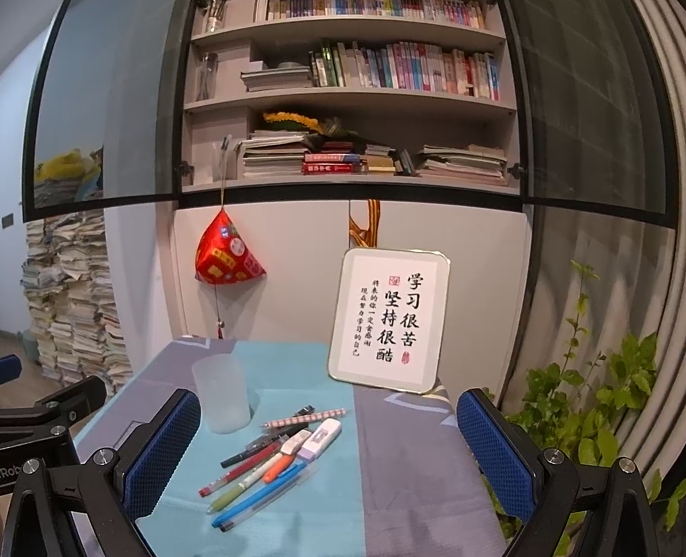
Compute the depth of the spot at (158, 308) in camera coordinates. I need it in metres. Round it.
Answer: 0.81 metres
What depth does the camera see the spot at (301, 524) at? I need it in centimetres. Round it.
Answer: 24 centimetres
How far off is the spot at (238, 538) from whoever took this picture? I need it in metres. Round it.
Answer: 0.21 metres
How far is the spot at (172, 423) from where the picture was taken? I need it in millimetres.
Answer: 80 millimetres
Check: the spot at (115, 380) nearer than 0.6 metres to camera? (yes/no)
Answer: no
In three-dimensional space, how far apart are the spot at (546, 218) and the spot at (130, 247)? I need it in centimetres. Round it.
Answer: 127 centimetres
